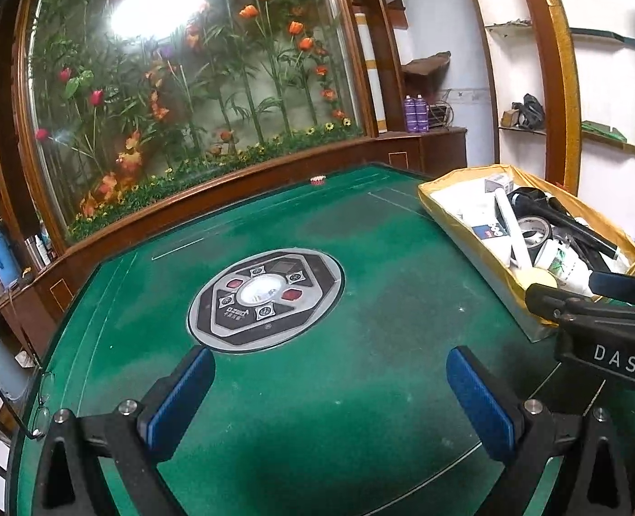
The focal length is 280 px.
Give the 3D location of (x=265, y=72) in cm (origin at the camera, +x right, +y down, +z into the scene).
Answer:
(-27.1, -92.5, 116.2)

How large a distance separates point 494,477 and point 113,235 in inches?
57.09

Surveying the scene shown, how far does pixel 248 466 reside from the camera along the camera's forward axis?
0.143 meters

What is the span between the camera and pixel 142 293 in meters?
0.382

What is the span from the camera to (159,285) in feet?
1.288

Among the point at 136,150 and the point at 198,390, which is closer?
the point at 198,390

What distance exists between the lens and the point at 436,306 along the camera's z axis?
0.783 feet

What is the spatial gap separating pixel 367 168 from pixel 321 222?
0.339m

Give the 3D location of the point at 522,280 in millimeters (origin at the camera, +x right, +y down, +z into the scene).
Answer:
(168, 18, 185)

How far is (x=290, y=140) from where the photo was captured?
4.368 feet

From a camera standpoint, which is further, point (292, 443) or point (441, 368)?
point (441, 368)

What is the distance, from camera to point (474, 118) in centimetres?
132.6

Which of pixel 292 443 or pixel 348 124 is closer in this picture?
pixel 292 443

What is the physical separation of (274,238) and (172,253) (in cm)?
22.2

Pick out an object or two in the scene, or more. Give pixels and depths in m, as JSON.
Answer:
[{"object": "box", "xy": [470, 238], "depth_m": 0.256}, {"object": "round grey control panel", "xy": [265, 293], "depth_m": 0.315}]

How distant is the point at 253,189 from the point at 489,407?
51.86 inches

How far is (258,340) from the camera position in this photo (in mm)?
250

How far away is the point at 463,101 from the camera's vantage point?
133.3 cm
